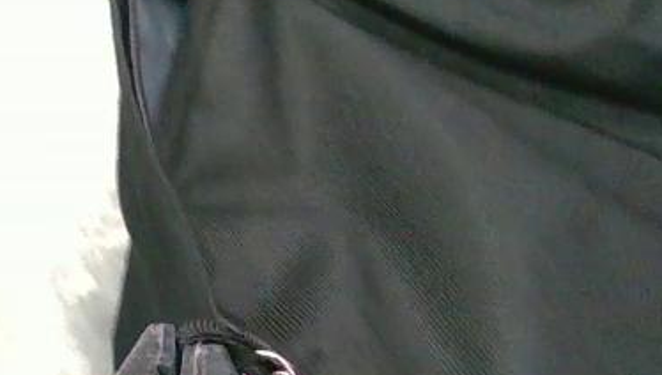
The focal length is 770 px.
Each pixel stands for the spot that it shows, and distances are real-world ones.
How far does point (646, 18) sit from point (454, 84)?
6.1cm

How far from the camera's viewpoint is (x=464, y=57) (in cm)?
27.4

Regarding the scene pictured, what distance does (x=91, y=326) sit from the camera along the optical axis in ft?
0.97

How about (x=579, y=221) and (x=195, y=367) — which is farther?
(x=579, y=221)

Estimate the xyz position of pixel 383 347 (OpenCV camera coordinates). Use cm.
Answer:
(1.4, 4.5, 21.5)

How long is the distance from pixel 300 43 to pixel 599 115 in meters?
0.10

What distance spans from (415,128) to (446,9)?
0.04 m

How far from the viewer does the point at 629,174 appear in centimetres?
26.4

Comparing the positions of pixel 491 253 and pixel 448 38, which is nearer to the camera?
pixel 491 253

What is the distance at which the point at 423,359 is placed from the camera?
0.22 metres

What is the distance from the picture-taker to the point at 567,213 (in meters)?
0.25

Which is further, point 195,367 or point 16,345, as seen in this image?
point 16,345

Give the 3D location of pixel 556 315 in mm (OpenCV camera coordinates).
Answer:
(64, 37, 230)

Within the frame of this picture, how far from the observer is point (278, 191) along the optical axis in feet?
0.76

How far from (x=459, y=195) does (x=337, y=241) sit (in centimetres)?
4.4

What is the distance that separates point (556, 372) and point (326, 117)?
0.10 m

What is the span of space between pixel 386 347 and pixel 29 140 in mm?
209

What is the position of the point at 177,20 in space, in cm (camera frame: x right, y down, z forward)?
(-5.0, -5.3, 24.7)

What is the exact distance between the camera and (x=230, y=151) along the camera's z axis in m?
0.23

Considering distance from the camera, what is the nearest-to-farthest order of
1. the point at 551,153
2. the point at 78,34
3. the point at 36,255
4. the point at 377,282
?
the point at 377,282, the point at 551,153, the point at 36,255, the point at 78,34

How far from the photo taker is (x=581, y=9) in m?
0.27

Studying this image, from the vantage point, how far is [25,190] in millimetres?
328

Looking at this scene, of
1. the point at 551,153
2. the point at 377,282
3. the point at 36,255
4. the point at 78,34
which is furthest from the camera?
the point at 78,34
